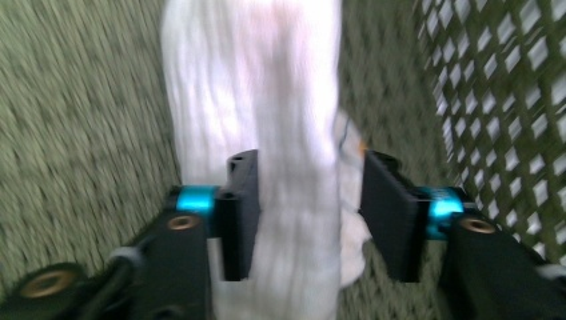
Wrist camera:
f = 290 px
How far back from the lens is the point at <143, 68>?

Roughly 13.2cm from the viewpoint.

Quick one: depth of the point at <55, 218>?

I'd estimate 13.0cm.

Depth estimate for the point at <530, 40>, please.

Maybe 9.9cm.

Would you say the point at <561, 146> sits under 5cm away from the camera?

No.

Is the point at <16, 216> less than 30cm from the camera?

Yes.

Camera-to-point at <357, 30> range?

About 14.6cm from the camera.

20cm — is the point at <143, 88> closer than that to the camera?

Yes.

